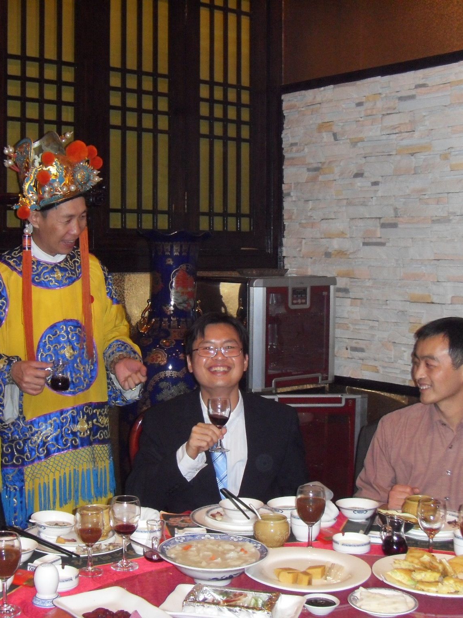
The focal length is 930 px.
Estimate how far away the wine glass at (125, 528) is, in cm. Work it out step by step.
Opposite edges: (125, 495), (125, 571)
True size ≈ 17.4 cm
Apparent size = 571 − 495 = 76 px
Depth = focal length × true size / apparent size = 930 × 17.4 / 76 = 212.9 cm
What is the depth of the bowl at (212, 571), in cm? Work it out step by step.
Opposite edges: (158, 551), (267, 551)
True size ≈ 23.3 cm
Apparent size = 267 − 158 = 109 px
Depth = focal length × true size / apparent size = 930 × 23.3 / 109 = 198.8 cm
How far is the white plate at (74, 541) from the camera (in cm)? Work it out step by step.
Opposite edges: (28, 531), (120, 537)
True size ≈ 22.5 cm
Apparent size = √((120 − 28)² + (537 − 531)²) = 92 px
Depth = focal length × true size / apparent size = 930 × 22.5 / 92 = 227.4 cm
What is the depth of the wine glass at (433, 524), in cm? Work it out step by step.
Opposite edges: (433, 498), (428, 551)
True size ≈ 12.3 cm
Apparent size = √((433 − 428)² + (551 − 498)²) = 53 px
Depth = focal length × true size / apparent size = 930 × 12.3 / 53 = 215.8 cm
